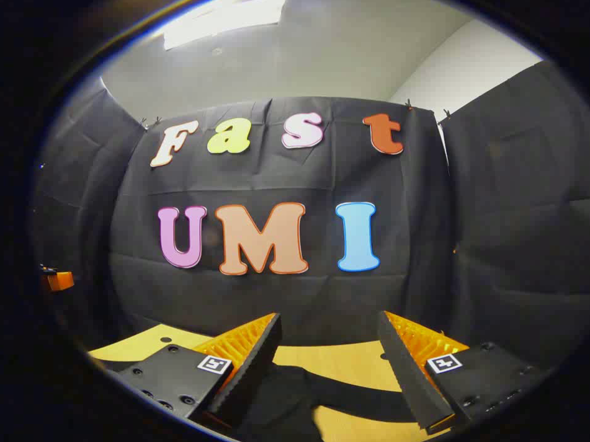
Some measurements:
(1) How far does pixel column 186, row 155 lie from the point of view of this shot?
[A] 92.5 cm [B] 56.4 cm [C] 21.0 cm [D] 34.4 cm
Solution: A
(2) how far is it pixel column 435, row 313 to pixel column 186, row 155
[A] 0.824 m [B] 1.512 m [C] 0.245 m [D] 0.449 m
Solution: B
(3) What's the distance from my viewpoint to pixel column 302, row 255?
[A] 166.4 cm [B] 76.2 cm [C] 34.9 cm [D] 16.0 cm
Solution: B
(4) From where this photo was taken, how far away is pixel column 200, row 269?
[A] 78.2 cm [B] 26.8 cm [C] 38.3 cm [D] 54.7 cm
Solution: A
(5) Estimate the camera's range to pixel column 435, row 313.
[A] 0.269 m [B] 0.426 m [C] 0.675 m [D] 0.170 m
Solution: C
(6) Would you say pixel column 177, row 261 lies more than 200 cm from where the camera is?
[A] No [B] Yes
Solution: A
